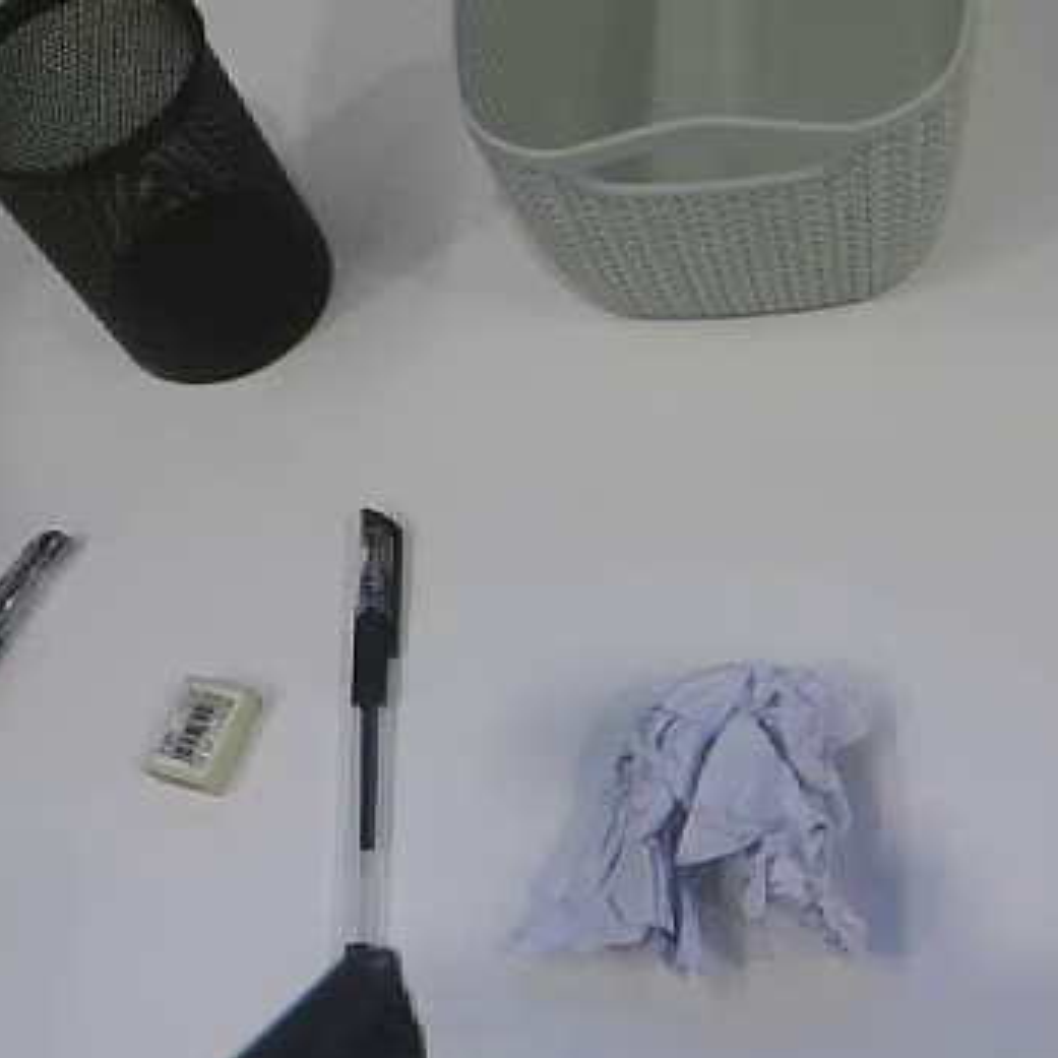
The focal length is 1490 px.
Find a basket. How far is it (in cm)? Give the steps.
Location: (718, 153)
Endpoints: (486, 160), (958, 160)
Size in the image = 958 - 486 = 472 px
Real size ≈ 13.7 cm
Distance = focal length × real size / size in the image = 1490 × 13.7 / 472 = 43.2 cm
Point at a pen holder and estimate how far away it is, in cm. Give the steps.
Location: (138, 187)
Endpoints: (50, 261), (240, 94)
Size in the image = √((240 - 50)² + (261 - 94)²) = 253 px
Real size ≈ 7.9 cm
Distance = focal length × real size / size in the image = 1490 × 7.9 / 253 = 46.5 cm
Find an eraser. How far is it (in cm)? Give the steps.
Location: (205, 736)
Endpoints: (181, 787), (234, 681)
Size in the image = √((234 - 181)² + (787 - 681)²) = 119 px
Real size ≈ 3.5 cm
Distance = focal length × real size / size in the image = 1490 × 3.5 / 119 = 43.8 cm
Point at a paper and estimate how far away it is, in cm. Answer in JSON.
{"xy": [711, 809], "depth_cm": 38.6}
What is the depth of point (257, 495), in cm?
49.6
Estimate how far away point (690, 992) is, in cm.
40.7
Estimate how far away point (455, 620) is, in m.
0.465
